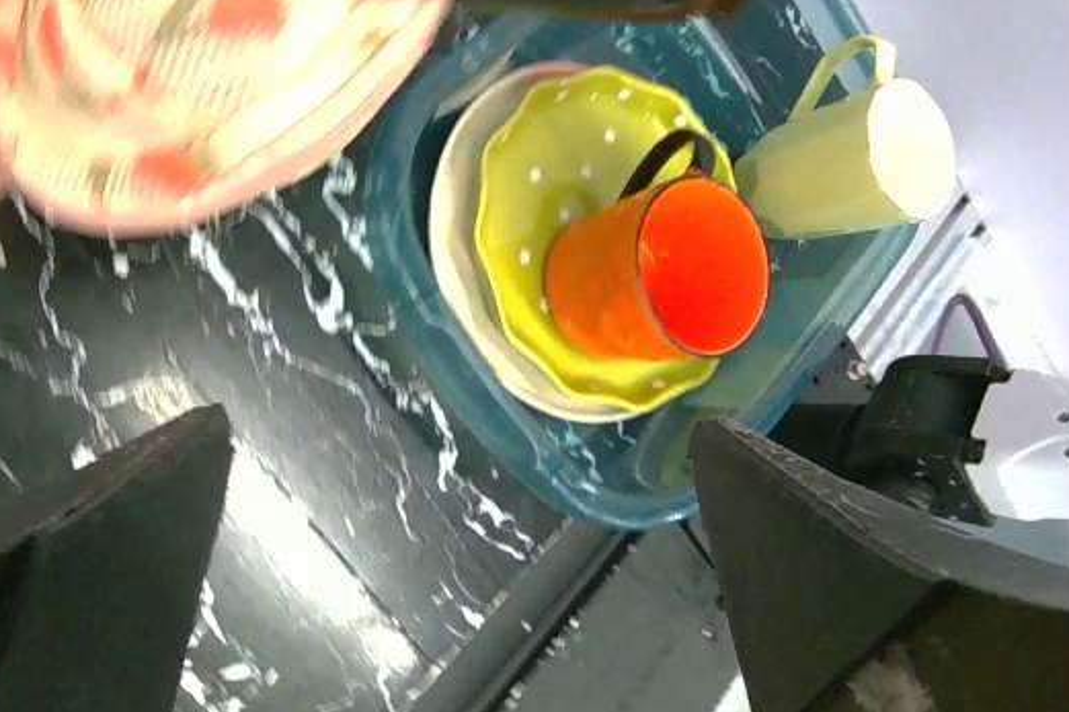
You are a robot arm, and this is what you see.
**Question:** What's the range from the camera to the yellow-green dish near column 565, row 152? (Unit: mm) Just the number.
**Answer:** 460

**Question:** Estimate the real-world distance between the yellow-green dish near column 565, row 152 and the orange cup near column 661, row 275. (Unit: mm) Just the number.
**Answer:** 95

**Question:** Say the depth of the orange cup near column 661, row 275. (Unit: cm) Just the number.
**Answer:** 42.1

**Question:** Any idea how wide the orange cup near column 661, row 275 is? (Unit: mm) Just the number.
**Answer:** 111

